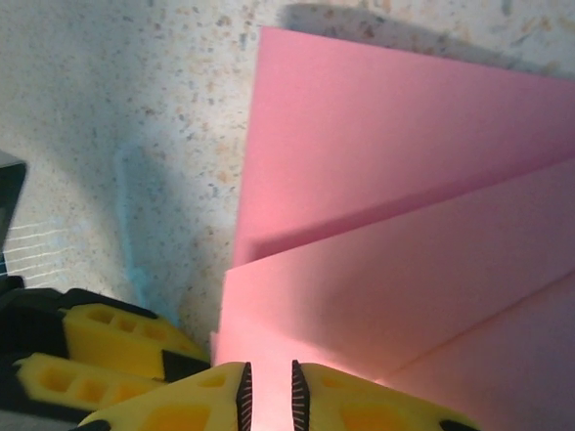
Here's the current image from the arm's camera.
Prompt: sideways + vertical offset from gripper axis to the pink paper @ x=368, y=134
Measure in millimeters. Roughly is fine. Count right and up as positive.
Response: [+21, +56]

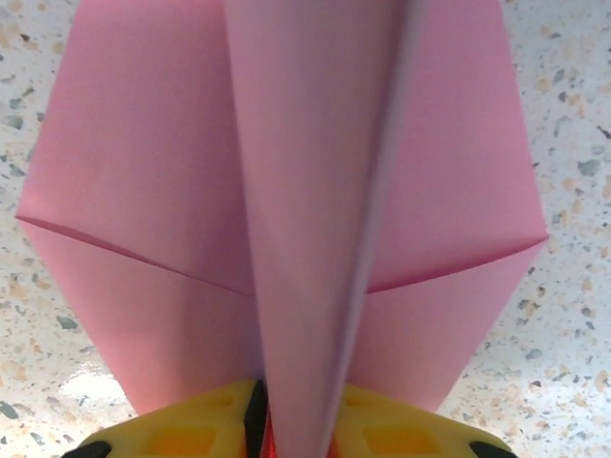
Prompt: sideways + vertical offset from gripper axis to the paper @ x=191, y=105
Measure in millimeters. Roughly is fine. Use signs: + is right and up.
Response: [-18, +63]

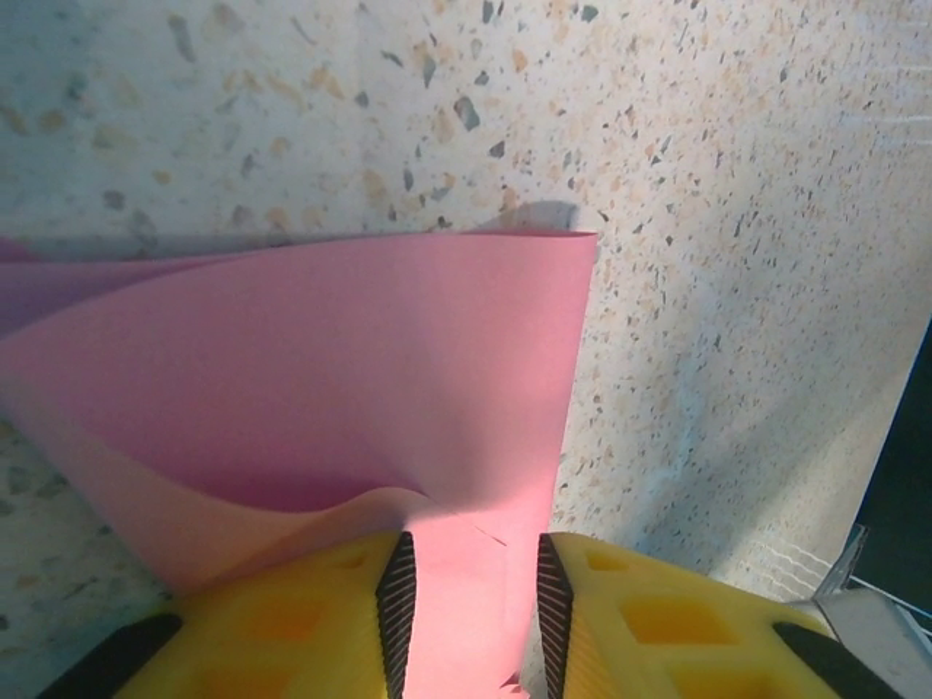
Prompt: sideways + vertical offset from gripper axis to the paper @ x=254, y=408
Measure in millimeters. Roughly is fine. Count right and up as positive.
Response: [-26, +37]

